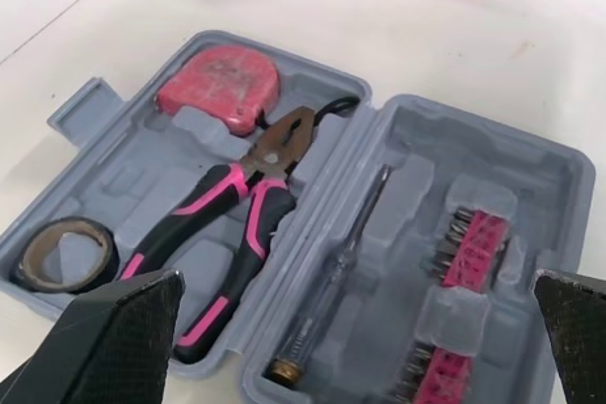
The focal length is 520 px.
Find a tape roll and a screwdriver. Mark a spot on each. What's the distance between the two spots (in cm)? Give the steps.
Tape roll: pixel (30, 274), depth ≈ 23.5 cm
Screwdriver: pixel (319, 306), depth ≈ 23.6 cm
Difference in the image plane ≈ 13.2 cm
Depth difference = 23.6 - 23.5 = 0.1 cm
Total distance = √(difference in the image plane² + depth difference²) = √(13.2² + 0.1²) = 13.2 cm
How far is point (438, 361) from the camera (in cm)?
21.8
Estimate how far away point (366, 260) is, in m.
0.251
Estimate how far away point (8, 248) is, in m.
0.237
